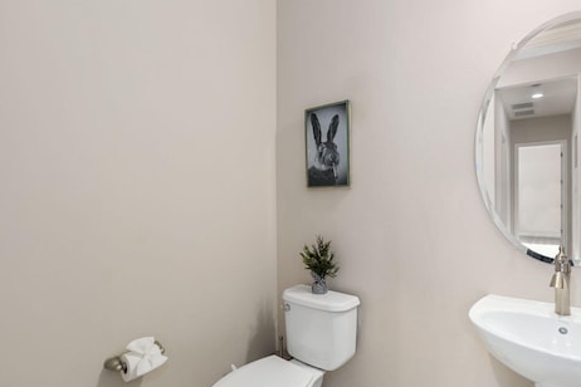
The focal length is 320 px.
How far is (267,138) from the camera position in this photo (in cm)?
189

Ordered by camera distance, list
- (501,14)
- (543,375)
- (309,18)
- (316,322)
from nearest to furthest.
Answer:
(543,375) < (501,14) < (316,322) < (309,18)

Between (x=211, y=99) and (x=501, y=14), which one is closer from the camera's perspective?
(x=501, y=14)

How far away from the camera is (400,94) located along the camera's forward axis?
139cm

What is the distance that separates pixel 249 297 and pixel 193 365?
41cm

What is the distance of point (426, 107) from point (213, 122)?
1011 millimetres

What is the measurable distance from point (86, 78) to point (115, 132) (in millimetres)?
198

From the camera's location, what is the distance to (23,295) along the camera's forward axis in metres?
1.13

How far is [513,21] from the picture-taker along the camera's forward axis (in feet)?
3.59

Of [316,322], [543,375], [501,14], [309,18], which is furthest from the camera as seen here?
[309,18]

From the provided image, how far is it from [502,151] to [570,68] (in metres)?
0.34

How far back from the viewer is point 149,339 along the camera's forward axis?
4.39ft

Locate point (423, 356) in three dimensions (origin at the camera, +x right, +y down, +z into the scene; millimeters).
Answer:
(591, 723, 1300)

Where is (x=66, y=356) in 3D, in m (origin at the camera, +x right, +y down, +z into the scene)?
(-0.77, 0.57, 1.20)

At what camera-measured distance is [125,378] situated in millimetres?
1254

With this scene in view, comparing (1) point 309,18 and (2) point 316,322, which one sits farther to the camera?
(1) point 309,18

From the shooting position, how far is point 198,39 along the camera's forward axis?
159cm

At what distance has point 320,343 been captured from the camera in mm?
1445

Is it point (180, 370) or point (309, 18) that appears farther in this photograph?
point (309, 18)

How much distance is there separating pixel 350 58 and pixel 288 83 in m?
0.42

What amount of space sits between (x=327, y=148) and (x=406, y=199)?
51cm

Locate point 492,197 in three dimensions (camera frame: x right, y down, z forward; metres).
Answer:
(0.78, 0.02, 1.12)

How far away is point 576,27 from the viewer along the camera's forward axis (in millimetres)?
968
